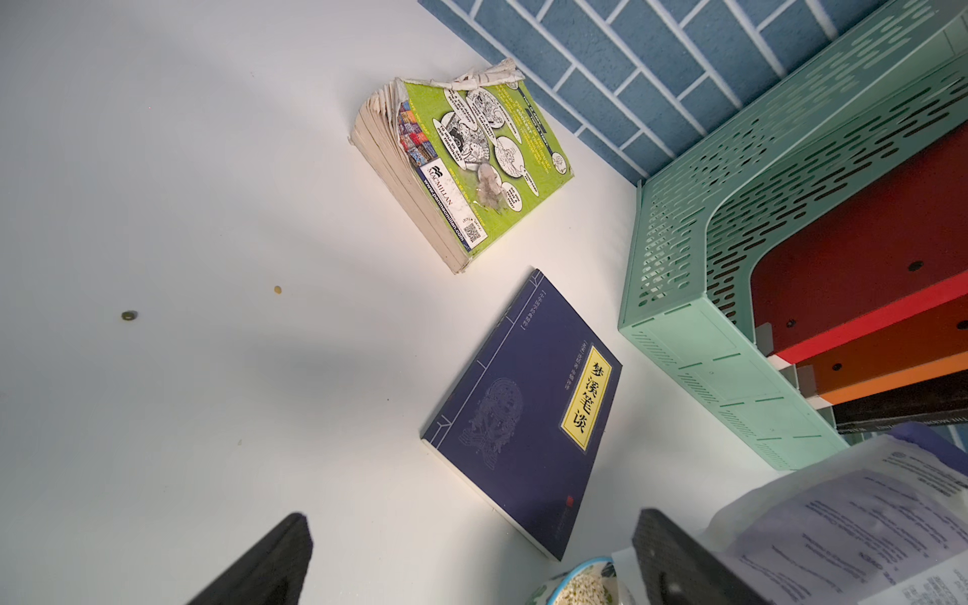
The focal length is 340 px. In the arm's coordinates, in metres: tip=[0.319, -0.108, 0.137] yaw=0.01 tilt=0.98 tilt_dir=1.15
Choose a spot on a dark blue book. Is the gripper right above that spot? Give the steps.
Dark blue book: at (516, 429)
Where the gripper would land: (357, 493)
Gap right in the image ≈ 0.111 m
Gap up in the image ≈ 0.037 m
Image right, in the arm's axes = (cos(yaw), sin(yaw)) = (cos(0.01), sin(0.01)) = (1.000, 0.010)
Image up, in the arm's axes = (-sin(yaw), cos(yaw)) = (-0.010, 1.000)
Move = gap right × image right + gap up × image up = 0.111 × (1.000, 0.010) + 0.037 × (-0.010, 1.000) = (0.111, 0.038) m
Goal = tip + move = (0.319, -0.108) + (0.111, 0.038) = (0.430, -0.070) m
Length of the move = √(0.111² + 0.038²) = 0.117 m
Lined up (within 0.02 m)? 0.117 ≥ 0.02, so no
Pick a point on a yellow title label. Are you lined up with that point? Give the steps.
Yellow title label: at (590, 391)
Where the gripper would land: (357, 493)
Gap right in the image ≈ 0.196 m
Gap up in the image ≈ 0.072 m
Image right, in the arm's axes = (cos(yaw), sin(yaw)) = (cos(0.01), sin(0.01)) = (1.000, 0.010)
Image up, in the arm's axes = (-sin(yaw), cos(yaw)) = (-0.010, 1.000)
Move = gap right × image right + gap up × image up = 0.196 × (1.000, 0.010) + 0.072 × (-0.010, 1.000) = (0.195, 0.074) m
Goal = tip + move = (0.319, -0.108) + (0.195, 0.074) = (0.514, -0.034) m
Length of the move = √(0.195² + 0.074²) = 0.209 m
Lined up (within 0.02 m)? 0.209 ≥ 0.02, so no
